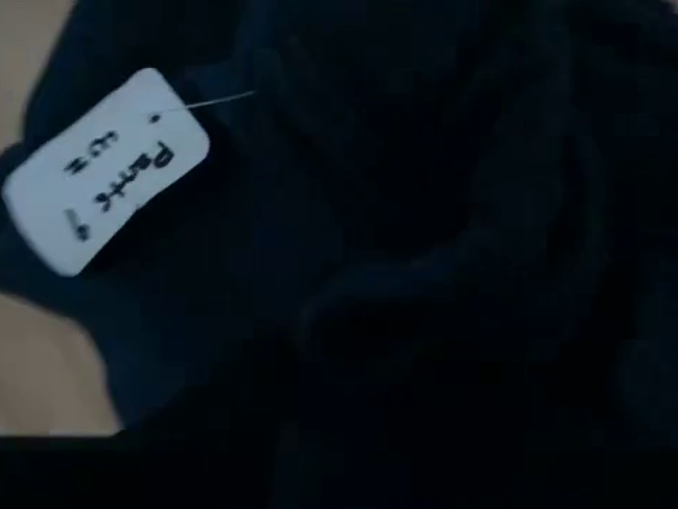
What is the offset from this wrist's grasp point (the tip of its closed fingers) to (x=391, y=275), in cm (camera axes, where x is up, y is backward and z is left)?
(1.4, -0.2, -1.1)

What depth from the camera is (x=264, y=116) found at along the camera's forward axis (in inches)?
5.09

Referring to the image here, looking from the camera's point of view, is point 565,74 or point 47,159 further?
point 47,159

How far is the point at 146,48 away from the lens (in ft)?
0.456

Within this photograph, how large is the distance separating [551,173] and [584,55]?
0.029 metres

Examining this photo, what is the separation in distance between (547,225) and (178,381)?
0.362ft

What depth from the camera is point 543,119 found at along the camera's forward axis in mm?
107

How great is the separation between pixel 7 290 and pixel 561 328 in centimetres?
17.6

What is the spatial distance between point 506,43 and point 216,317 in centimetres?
10.4

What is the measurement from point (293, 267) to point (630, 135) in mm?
86

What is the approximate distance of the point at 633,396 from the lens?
103 mm

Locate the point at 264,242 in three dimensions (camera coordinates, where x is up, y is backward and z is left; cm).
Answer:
(0.3, -13.1, 2.2)

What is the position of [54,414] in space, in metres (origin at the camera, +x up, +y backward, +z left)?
(-0.056, -0.151, 0.099)

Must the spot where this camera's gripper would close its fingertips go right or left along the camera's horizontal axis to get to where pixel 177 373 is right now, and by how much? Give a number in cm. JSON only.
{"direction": "left", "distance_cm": 5.1}

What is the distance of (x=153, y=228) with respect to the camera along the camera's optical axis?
0.140m

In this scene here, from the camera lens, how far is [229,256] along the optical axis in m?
0.134

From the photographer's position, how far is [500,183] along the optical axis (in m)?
0.109

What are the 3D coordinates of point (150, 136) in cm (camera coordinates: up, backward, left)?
(3.6, -13.5, 5.7)

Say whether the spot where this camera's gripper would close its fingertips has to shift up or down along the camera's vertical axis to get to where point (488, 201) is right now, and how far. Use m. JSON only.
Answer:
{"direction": "up", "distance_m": 0.031}

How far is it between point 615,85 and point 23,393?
0.663 feet

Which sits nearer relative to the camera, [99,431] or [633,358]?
[633,358]

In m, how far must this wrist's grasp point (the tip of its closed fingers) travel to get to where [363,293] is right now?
0.011

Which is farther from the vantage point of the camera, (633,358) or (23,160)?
(23,160)

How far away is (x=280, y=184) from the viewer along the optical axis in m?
0.130

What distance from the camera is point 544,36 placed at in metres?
0.107
